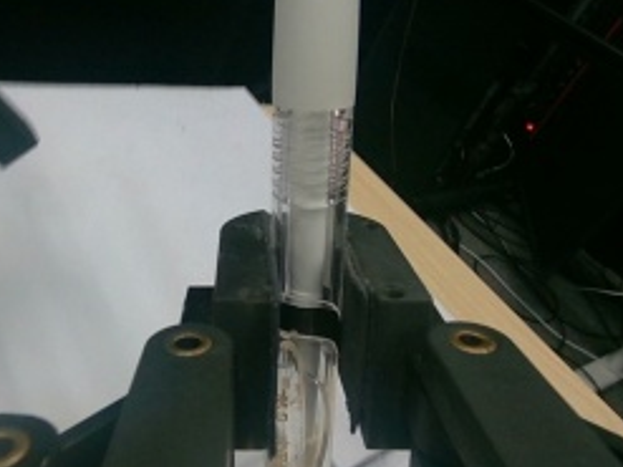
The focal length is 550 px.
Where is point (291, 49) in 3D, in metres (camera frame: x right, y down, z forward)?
(-0.003, -0.027, 0.081)

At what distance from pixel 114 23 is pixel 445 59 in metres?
0.789

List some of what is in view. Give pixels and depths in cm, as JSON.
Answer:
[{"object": "white-capped tube", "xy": [316, 114], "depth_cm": 8.2}]

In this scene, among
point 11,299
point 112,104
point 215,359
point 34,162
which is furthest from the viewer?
point 112,104

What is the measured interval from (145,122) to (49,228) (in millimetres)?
156

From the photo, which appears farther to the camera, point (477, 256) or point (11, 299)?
point (477, 256)

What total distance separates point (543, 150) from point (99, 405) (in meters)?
1.929

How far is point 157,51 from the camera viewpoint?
1383 millimetres

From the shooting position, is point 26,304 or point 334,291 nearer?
point 334,291

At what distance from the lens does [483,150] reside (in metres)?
1.853

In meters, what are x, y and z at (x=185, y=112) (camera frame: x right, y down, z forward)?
(-0.113, -0.108, 0.477)

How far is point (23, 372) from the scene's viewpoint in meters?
0.245

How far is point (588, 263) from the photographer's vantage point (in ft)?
6.066

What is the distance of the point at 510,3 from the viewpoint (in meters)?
1.101

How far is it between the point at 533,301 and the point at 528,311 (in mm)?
64

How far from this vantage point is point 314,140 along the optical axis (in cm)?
8.2

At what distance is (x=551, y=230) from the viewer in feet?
5.497

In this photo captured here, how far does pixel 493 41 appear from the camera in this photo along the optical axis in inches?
50.27
